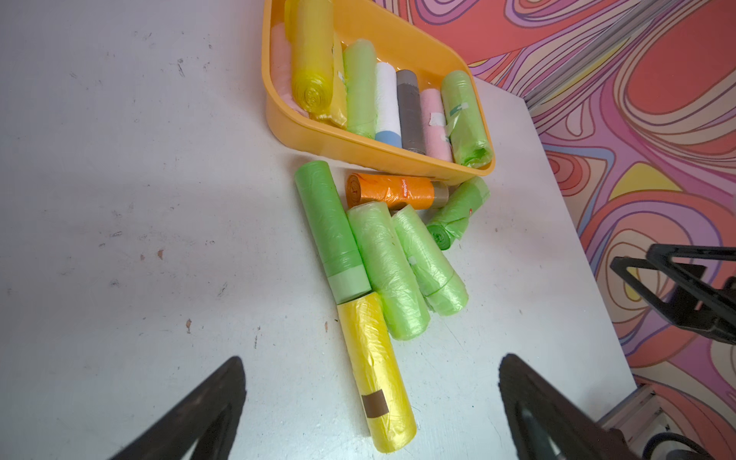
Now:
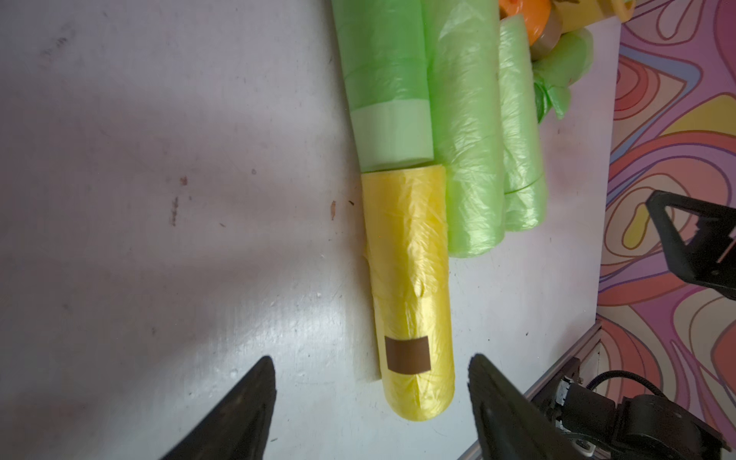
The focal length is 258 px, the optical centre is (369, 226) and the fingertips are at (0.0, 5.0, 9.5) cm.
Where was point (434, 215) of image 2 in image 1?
[371, 319]
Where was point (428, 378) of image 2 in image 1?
[389, 418]
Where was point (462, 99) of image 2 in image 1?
[378, 258]
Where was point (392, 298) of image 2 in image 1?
[359, 369]
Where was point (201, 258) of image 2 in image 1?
[265, 362]
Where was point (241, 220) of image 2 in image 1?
[282, 341]
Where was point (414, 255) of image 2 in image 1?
[363, 342]
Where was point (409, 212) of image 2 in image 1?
[358, 320]
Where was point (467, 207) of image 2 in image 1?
[398, 309]
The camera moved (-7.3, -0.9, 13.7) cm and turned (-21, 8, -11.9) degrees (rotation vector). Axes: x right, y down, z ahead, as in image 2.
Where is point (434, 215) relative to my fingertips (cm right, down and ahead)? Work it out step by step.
Same point in image 1: (371, 319)
Lens distortion: small
Without the rotation = (371, 319) rotated by (21, -8, 11.9) degrees = (327, 217)
Disparity in x = 327 - 434 = -107 px
Pixels from centre = 327 - 369 = -42 px
Depth = (focal length · move right - pixels from centre · move ahead) / disparity = (258 · (-7.3) - (-42) · 13.7) / (-107) = (-1883.4 - (-575.4)) / (-107) = -1308 / (-107) = 12.2 cm
Right of the camera = (x - centre x) · depth / focal length = (434 - 369) · 12.2 / 258 = 3.1 cm
Down from the camera = (y - centre y) · depth / focal length = (215 - 226) · 12.2 / 258 = -0.5 cm
From the fingertips = (right, down, depth) - fingertips = (3.1, -0.5, 12.2) - (0.0, 5.0, 9.5) = (3.1, -5.5, 2.7) cm
Would the fingertips close on that exact spot? no
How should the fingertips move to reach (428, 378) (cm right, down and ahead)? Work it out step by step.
Same point in image 1: (389, 418)
Lens distortion: small
Without the rotation = (389, 418) rotated by (21, -8, 11.9) degrees = (328, 296)
Disparity in x = 328 - 428 = -100 px
Pixels from centre = 328 - 369 = -41 px
Depth = (focal length · move right - pixels from centre · move ahead) / disparity = (258 · (-7.3) - (-41) · 13.7) / (-100) = (-1883.4 - (-561.7)) / (-100) = -1321.7 / (-100) = 13.2 cm
Right of the camera ≈ 3.1 cm
Down from the camera ≈ 7.3 cm
From the fingertips = (right, down, depth) - fingertips = (3.1, 7.3, 13.2) - (0.0, 5.0, 9.5) = (3.1, 2.3, 3.7) cm
Would the fingertips close on that exact spot? no
